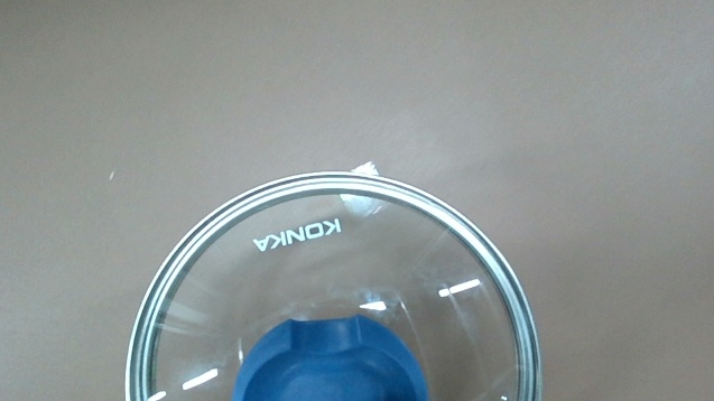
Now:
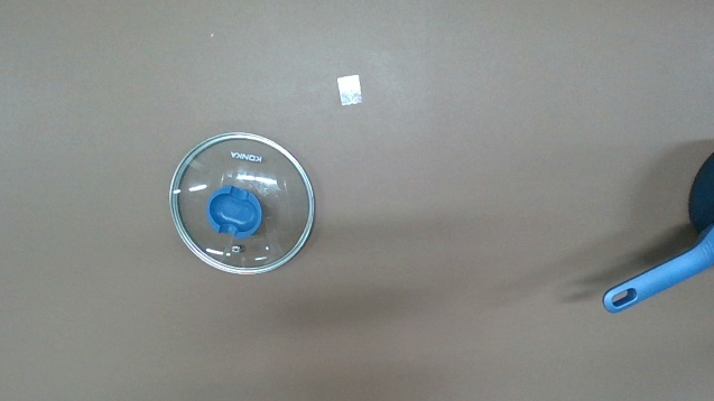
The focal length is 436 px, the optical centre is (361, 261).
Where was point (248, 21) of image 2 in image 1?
[166, 135]
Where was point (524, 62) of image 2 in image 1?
[643, 57]
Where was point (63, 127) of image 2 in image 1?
out of view
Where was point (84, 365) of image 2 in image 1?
out of view
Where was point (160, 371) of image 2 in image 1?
out of view
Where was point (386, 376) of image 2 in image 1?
out of view
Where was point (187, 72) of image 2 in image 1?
[88, 243]
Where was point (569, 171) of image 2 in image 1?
out of view
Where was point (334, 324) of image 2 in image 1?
out of view
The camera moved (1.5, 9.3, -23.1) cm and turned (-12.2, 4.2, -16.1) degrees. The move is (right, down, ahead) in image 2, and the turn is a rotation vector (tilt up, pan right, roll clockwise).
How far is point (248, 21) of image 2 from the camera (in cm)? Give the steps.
Match in image 1: (166, 135)
Lens distortion: small
Without the rotation = (166, 135) rotated by (12.2, -4.2, 16.1) degrees = (167, -44)
Parallax in x = 167 - 248 = -81 px
Pixels from centre = 167 - 361 = -194 px
Depth = (focal length * move right - pixels from centre * move ahead) / parallax = (436 * 1.5 - (-194) * (-23.1)) / (-81) = (654 - 4481.4) / (-81) = -3827.4 / (-81) = 47.3 cm
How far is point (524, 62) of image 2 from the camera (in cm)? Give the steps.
Match in image 1: (643, 57)
Lens distortion: small
Without the rotation = (643, 57) rotated by (12.2, -4.2, 16.1) degrees = (688, 38)
Parallax in x = 688 - 524 = 164 px
Pixels from centre = 688 - 361 = 327 px
Depth = (focal length * move right - pixels from centre * move ahead) / parallax = (436 * 1.5 - 327 * (-23.1)) / 164 = (654 - (-7553.7)) / 164 = 8207.7 / 164 = 50.0 cm
